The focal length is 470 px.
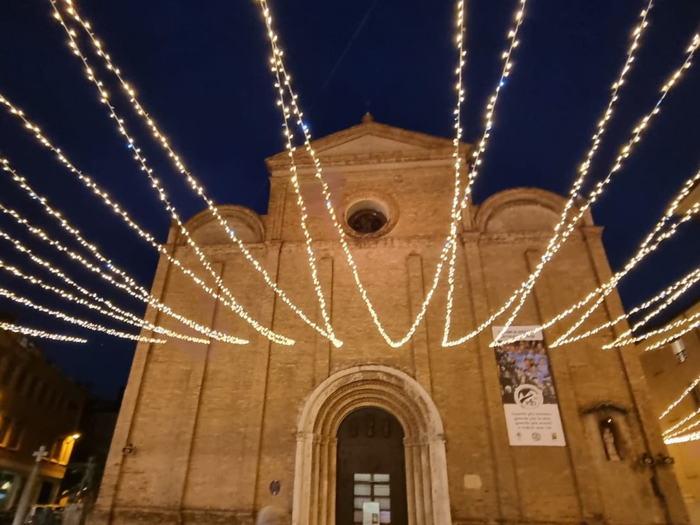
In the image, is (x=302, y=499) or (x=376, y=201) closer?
(x=302, y=499)

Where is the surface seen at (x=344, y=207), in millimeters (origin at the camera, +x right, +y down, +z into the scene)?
(-220, -1967, 17302)

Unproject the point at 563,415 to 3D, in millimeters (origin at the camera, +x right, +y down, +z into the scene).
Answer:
(5810, 4191, 12722)

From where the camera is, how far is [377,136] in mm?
18721

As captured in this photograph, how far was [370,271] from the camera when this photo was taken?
15591mm

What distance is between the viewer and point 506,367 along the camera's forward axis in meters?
13.5

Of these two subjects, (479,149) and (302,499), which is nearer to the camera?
(479,149)

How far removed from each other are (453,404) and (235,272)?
831 centimetres

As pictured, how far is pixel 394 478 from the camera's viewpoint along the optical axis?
12.9 metres

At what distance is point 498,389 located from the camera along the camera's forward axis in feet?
43.2

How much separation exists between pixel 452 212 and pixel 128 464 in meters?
12.6

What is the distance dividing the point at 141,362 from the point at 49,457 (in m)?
19.1

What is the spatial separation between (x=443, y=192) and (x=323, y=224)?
4.50 metres

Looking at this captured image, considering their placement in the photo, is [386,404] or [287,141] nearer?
[287,141]

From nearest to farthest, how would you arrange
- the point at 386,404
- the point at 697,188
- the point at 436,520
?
1. the point at 436,520
2. the point at 386,404
3. the point at 697,188

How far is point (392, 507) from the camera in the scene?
494 inches

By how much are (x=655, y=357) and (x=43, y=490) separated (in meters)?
37.8

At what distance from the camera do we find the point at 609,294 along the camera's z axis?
14478 millimetres

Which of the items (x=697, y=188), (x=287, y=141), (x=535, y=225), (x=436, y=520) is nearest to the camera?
(x=287, y=141)

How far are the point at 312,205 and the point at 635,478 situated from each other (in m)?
12.7

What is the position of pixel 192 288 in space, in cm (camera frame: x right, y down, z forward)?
(-538, 90, 1568)

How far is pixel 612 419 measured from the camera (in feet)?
41.4

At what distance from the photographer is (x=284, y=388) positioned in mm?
13590
